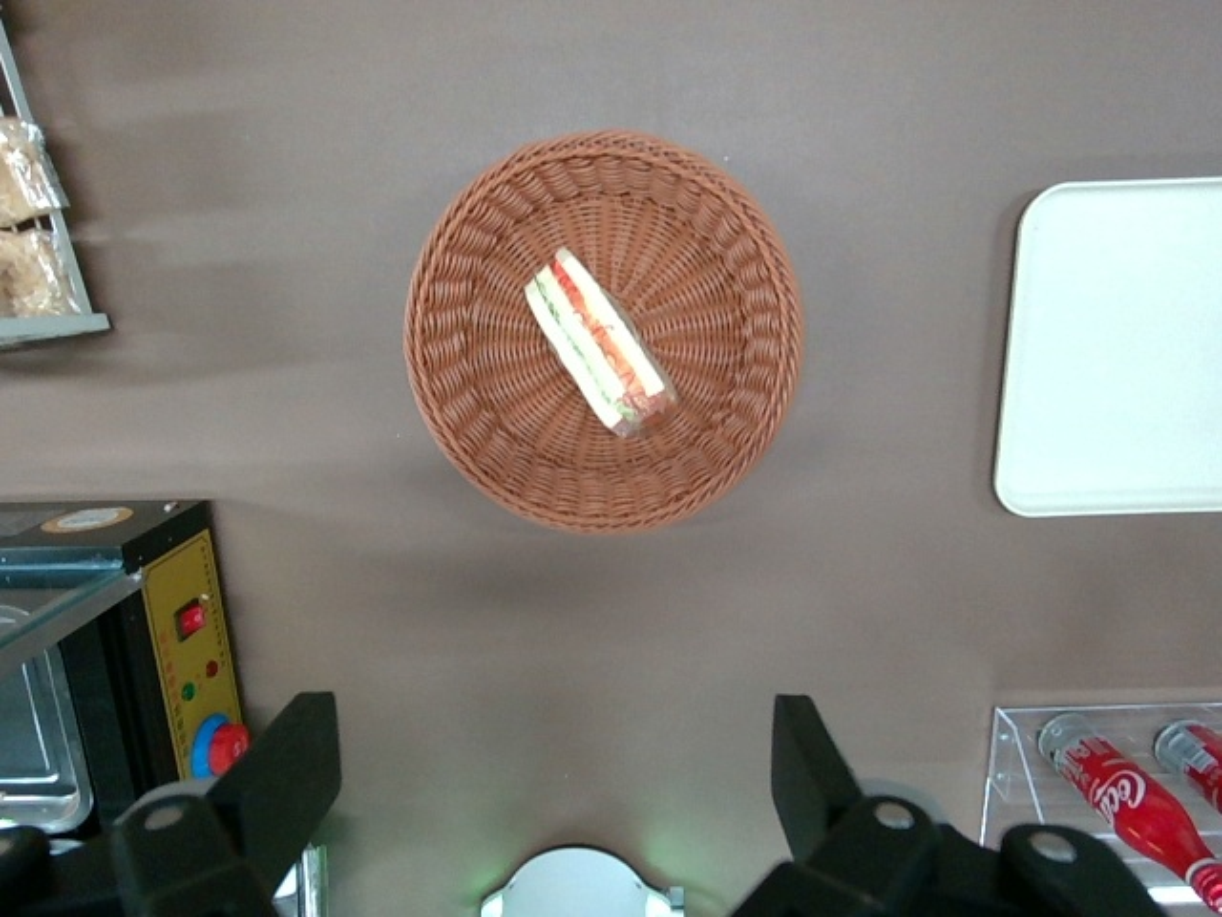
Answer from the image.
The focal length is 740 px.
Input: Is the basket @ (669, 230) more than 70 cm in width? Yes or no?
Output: no
